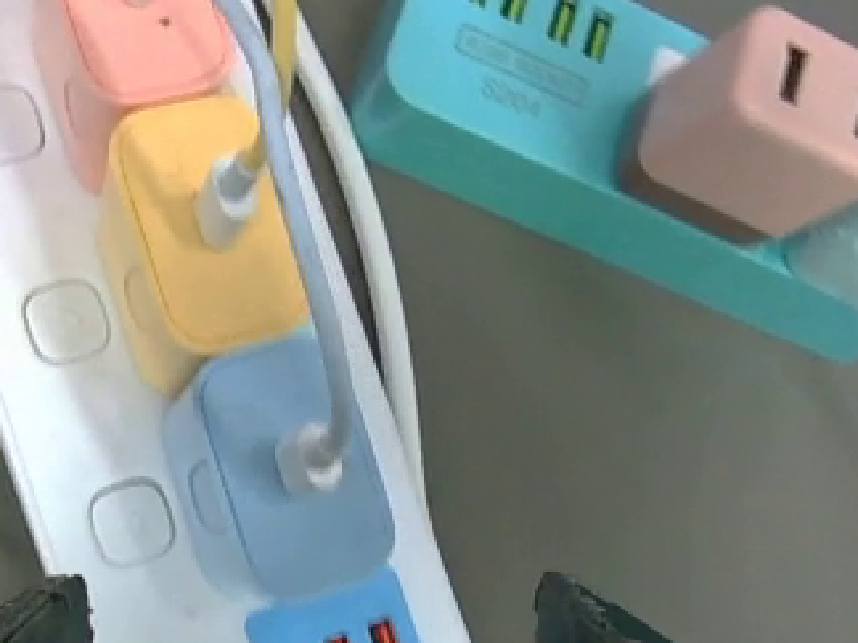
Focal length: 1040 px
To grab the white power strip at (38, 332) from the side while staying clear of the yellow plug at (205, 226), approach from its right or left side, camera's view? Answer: Left
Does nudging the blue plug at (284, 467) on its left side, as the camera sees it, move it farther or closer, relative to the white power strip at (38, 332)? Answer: Farther
